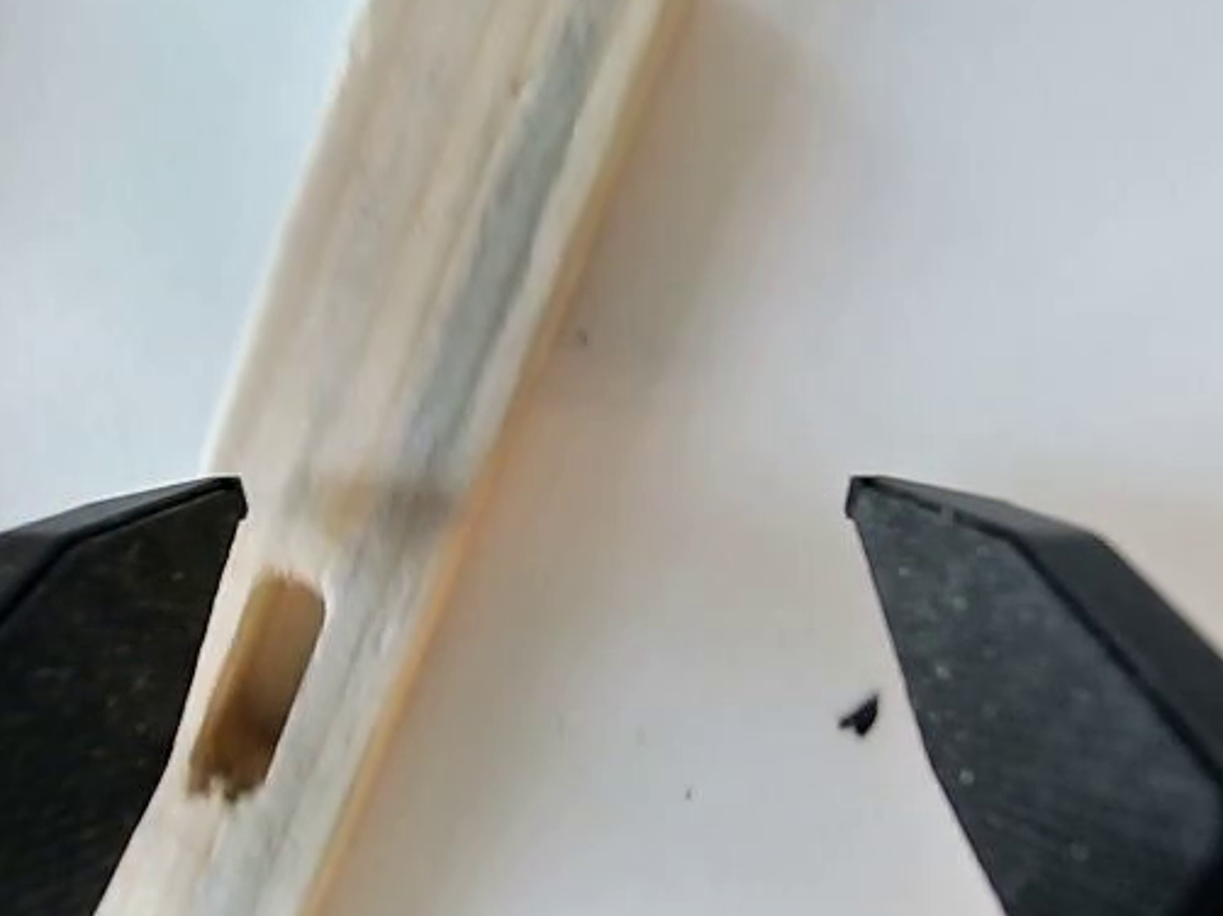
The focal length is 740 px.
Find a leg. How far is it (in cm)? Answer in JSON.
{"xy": [442, 364], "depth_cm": 10.0}
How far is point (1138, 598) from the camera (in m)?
0.060
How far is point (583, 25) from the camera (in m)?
0.094
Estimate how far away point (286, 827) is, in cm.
10.5
